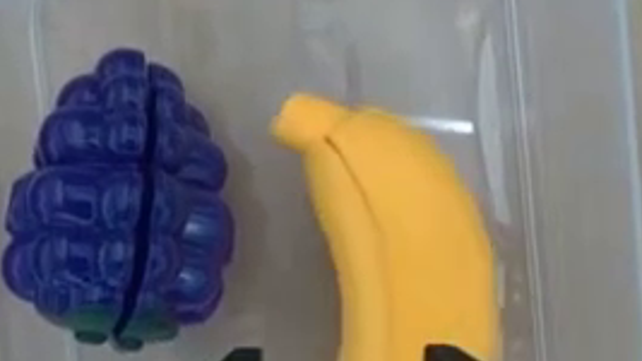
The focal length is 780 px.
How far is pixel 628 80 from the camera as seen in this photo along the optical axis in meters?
0.188

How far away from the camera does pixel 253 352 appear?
101 mm

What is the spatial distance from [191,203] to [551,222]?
0.287ft

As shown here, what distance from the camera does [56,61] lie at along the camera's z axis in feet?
0.649

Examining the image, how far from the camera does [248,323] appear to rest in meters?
0.193

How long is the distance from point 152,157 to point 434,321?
0.065m

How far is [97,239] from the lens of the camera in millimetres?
146

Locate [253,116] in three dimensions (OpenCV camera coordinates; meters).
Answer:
(-0.017, -0.015, 0.194)

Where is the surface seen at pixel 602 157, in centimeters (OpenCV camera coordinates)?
(6.5, -0.5, 18.8)

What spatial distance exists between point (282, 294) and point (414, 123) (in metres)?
0.053

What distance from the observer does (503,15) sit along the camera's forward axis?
19.0 centimetres

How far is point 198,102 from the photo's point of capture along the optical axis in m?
0.195

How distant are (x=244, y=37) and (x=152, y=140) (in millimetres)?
49

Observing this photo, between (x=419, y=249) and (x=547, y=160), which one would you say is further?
(x=547, y=160)

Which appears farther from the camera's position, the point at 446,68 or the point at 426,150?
the point at 446,68

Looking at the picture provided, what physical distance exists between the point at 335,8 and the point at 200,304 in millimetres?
80

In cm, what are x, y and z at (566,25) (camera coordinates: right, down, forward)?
(5.7, -3.6, 18.9)

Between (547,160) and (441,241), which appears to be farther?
(547,160)

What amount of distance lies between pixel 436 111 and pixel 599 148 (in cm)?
3.9

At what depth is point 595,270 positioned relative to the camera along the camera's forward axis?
18.7 cm

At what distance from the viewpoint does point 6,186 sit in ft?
0.649
